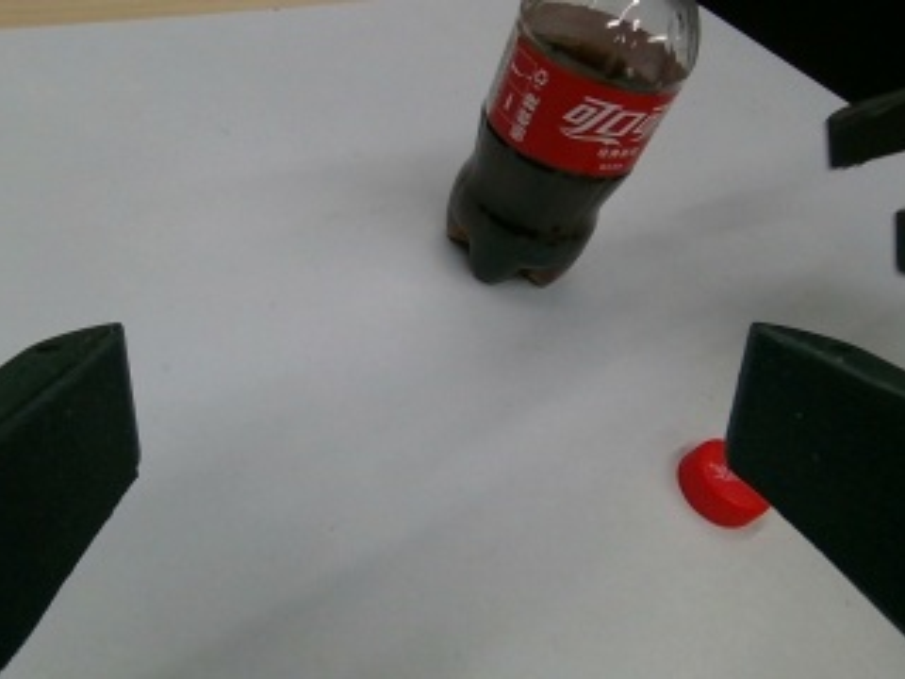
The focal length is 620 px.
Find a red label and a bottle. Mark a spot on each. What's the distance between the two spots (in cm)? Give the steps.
Red label: pixel (578, 123), depth ≈ 20.2 cm
Bottle: pixel (600, 55), depth ≈ 19.0 cm
Difference in the image plane ≈ 1.7 cm
Depth difference = 20.2 - 19.0 = 1.2 cm
Distance = √(difference in the image plane² + depth difference²) = √(1.7² + 1.2²) = 2.1 cm
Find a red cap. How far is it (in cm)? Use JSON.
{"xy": [722, 496], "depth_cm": 21.0}
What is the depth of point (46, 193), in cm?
24.6
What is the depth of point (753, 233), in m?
0.338
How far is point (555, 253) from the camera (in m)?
0.248
